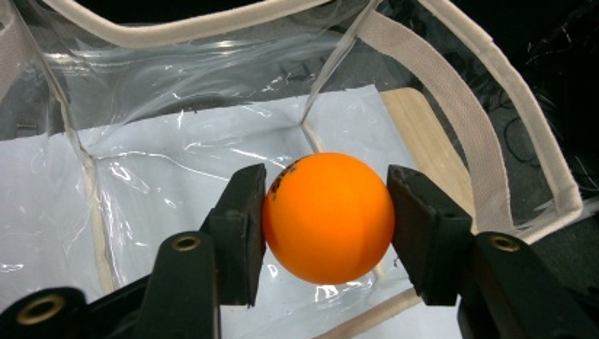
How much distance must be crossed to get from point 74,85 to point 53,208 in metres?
0.129

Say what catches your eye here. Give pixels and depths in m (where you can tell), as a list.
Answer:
- clear bag (211, 90)
- orange ball (327, 217): 0.080 m

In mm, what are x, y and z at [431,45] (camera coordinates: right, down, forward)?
(93, -88, 223)

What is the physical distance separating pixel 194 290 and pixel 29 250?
0.976 ft

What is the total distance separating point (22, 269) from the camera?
0.256m

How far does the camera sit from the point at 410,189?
3.24 inches

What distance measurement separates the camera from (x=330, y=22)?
21.4cm

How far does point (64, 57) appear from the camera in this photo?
0.191 metres

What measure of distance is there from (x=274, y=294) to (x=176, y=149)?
6.93 inches

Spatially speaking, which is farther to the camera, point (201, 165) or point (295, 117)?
point (295, 117)

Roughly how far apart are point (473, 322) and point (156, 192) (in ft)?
0.978

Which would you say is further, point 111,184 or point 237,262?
point 111,184

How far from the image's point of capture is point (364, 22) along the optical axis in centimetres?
23.2

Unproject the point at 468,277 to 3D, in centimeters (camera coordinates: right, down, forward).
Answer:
(3.8, 2.4, 7.0)

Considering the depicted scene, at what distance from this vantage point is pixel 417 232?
0.077 metres

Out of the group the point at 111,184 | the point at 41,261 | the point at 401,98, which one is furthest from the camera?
the point at 401,98

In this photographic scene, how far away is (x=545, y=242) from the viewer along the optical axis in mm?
1201

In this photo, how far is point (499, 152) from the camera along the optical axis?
207mm
